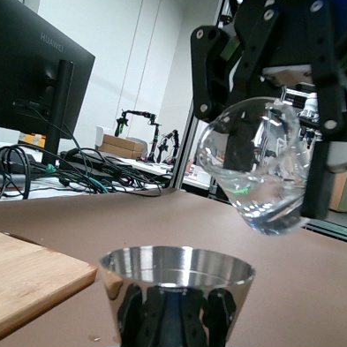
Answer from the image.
Question: I'm curious how wide the cup at (259, 170) is.
A. 11.6 cm
B. 7.4 cm
Answer: B. 7.4 cm

